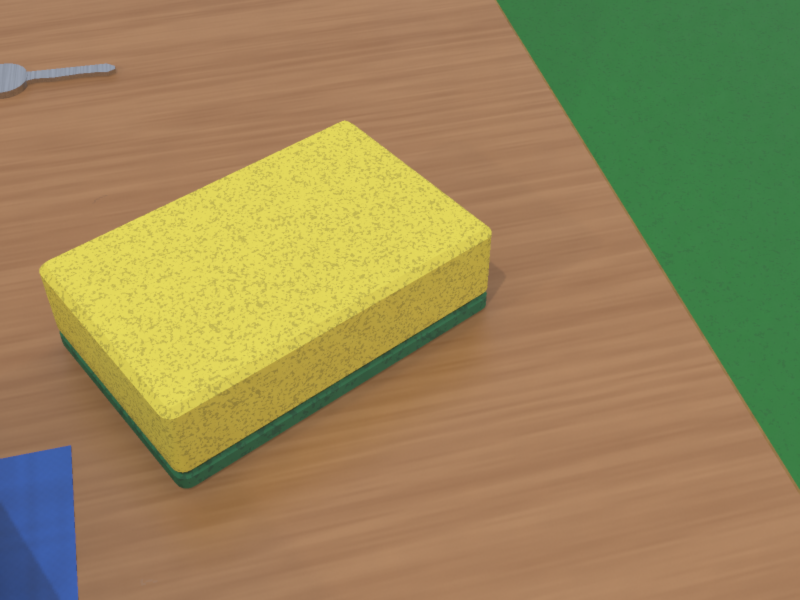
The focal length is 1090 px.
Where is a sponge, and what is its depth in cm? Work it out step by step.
Location: (266, 296)
Endpoints: (98, 387), (430, 183)
Apparent size = √((430 − 98)² + (387 − 183)²) = 390 px
Real size ≈ 10.9 cm
Depth = focal length × real size / apparent size = 1090 × 10.9 / 390 = 30.5 cm
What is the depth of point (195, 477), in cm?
27.5
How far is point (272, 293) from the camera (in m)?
0.283
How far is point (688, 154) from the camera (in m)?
1.517
